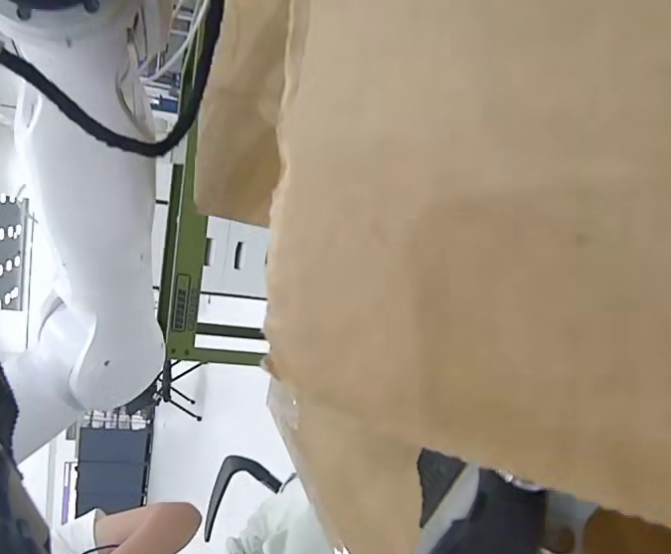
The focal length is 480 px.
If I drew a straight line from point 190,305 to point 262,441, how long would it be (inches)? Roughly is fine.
Close to 80 inches.
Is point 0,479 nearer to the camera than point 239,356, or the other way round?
Closer: point 0,479
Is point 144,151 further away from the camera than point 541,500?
Yes
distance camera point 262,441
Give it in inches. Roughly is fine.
It's 105 inches away.
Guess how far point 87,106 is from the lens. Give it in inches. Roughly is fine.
The depth is 7 inches.
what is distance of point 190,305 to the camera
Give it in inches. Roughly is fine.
Point 190,305 sits about 33 inches away.
